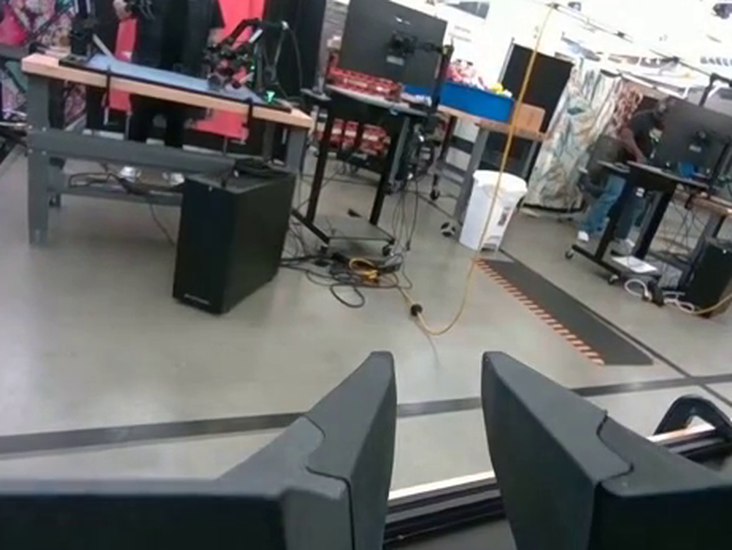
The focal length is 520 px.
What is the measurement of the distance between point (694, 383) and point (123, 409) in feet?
9.28

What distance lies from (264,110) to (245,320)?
98.8cm

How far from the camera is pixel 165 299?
7.595ft

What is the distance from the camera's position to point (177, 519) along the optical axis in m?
0.04

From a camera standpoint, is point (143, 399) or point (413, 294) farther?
point (413, 294)

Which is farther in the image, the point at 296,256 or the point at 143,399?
the point at 296,256

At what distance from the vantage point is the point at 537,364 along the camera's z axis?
254.9cm

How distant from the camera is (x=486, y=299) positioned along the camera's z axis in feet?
10.48

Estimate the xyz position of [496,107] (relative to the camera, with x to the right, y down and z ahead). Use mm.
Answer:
(926, -1188, 3617)

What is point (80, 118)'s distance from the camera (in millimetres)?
2897

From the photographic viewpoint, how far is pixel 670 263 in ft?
15.47

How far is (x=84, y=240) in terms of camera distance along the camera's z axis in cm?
267.6

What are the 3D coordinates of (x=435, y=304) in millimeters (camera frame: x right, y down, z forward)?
(405, 170, 2954)

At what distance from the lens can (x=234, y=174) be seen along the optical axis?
2.30 metres

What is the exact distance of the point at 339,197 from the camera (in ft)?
13.38

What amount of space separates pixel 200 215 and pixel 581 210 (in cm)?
450.4

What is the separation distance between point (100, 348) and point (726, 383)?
10.543 ft

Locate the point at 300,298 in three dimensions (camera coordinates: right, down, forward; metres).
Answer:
(-0.326, 0.117, 2.625)

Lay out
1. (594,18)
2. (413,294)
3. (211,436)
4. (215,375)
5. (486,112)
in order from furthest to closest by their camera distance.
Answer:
(594,18) > (486,112) > (413,294) > (215,375) > (211,436)

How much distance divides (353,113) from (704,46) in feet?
14.52

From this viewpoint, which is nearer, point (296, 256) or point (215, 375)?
point (215, 375)

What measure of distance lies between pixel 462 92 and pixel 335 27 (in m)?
0.98

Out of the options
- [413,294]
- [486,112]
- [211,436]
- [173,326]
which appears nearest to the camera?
[211,436]
